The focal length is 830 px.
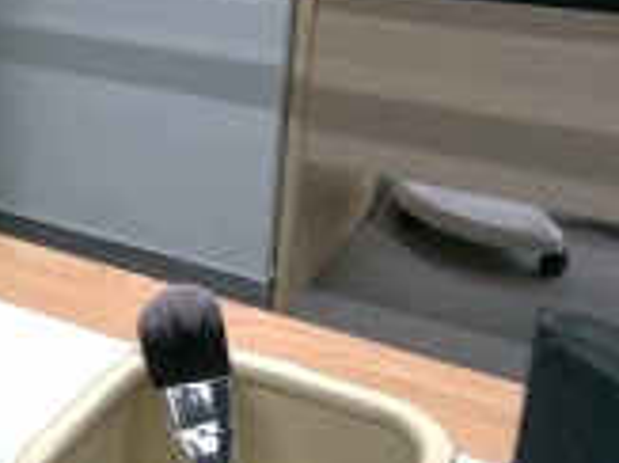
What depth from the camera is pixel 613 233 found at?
2.118 meters

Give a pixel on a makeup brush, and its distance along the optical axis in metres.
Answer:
(203,442), 0.192 metres

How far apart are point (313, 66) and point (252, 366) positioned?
1.280m

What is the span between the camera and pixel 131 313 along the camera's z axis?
0.452 meters

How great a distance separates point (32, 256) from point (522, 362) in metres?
1.217

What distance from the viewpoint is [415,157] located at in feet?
4.760

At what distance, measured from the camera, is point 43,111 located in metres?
1.658

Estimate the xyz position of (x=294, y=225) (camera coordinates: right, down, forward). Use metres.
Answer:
(-0.033, -0.009, 1.562)

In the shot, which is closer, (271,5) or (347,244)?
(271,5)

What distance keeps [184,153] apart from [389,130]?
38.4cm

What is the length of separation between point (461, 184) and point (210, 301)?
1273 mm

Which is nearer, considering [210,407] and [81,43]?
[210,407]

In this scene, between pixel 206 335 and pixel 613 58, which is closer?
pixel 206 335

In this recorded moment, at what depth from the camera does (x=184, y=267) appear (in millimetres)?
1652

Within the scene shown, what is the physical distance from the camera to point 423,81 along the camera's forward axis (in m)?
1.390

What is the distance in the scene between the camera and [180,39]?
1.488m

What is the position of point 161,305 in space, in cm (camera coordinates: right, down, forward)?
(-3.6, 1.8, 19.7)

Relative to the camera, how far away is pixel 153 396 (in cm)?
19.8
